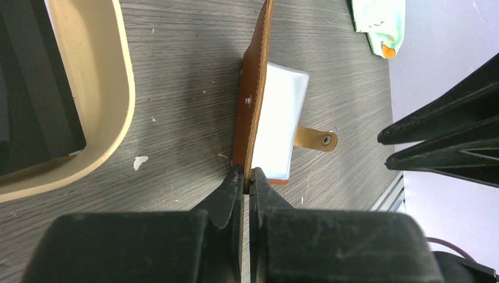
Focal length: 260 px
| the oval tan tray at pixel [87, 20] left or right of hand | left |
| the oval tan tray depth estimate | 0.12 m |
